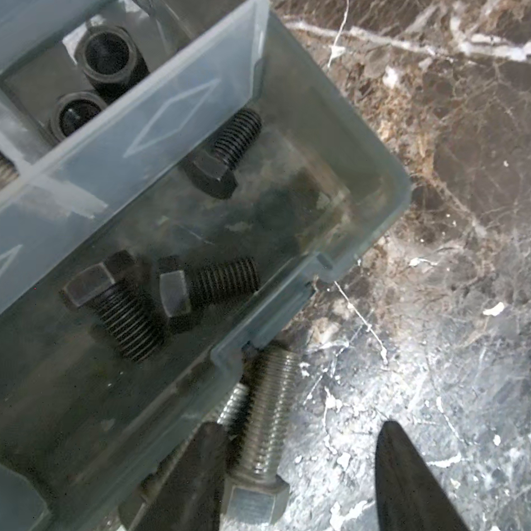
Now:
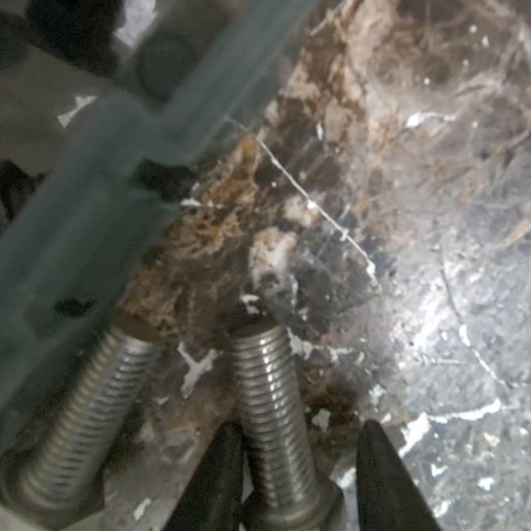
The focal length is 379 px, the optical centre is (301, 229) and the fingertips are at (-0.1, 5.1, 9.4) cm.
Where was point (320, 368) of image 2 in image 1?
[346, 420]
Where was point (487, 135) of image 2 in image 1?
[454, 276]
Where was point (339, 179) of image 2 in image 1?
[368, 292]
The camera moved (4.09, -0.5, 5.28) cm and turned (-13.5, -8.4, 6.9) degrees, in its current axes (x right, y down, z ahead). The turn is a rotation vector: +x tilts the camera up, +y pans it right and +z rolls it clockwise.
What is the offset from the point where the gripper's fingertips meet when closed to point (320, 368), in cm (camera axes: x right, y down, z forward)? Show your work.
Same point in image 1: (346, 420)
Lens distortion: small
With the camera's turn undone = (346, 420) rotated by (13.5, 8.4, -6.9) degrees = (414, 313)
Disparity in x = 414 - 320 = 94 px
Pixels from centre = 414 - 301 = 113 px
Depth = (focal length * move right - pixels from centre * move ahead) / disparity = (379 * 4.09 - 113 * 5.28) / 94 = (1550.11 - 596.64) / 94 = 953.47 / 94 = 10.1 cm
Right of the camera: about 0.5 cm
Down from the camera: about 3.5 cm
Offset = (right, down, depth) - fingertips = (0.5, 3.5, 10.1) - (-0.1, 5.1, 9.4) = (0.6, -1.6, 0.7) cm
Between the fingers? maybe
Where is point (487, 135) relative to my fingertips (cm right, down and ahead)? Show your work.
Same point in image 1: (454, 276)
Lens distortion: small
With the camera's turn undone = (454, 276) rotated by (13.5, 8.4, -6.9) degrees = (524, 163)
Disparity in x = 524 - 487 = 37 px
Pixels from centre = 524 - 301 = 223 px
Depth = (focal length * move right - pixels from centre * move ahead) / disparity = (379 * 4.09 - 223 * 5.28) / 37 = (1550.11 - 1177.44) / 37 = 372.67 / 37 = 10.1 cm
Right of the camera: about 4.9 cm
Down from the camera: about -2.3 cm
Offset = (right, down, depth) - fingertips = (4.9, -2.3, 10.1) - (-0.1, 5.1, 9.4) = (5.0, -7.4, 0.7) cm
Between the fingers? no
